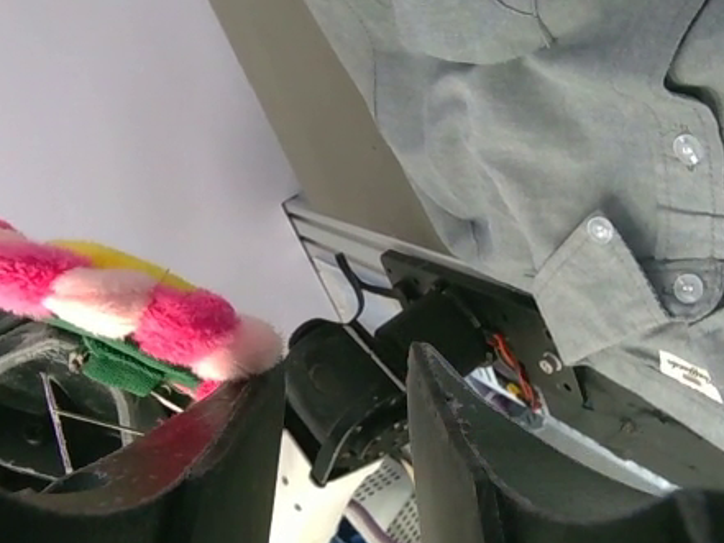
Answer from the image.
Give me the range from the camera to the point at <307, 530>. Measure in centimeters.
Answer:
about 45.1 cm
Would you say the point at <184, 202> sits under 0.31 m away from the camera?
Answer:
no
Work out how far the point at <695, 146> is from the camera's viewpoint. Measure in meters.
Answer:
about 0.225 m
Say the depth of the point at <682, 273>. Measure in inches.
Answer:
about 10.1 in
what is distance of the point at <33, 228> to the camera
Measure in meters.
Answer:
about 0.582 m
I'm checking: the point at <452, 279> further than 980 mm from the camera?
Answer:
no
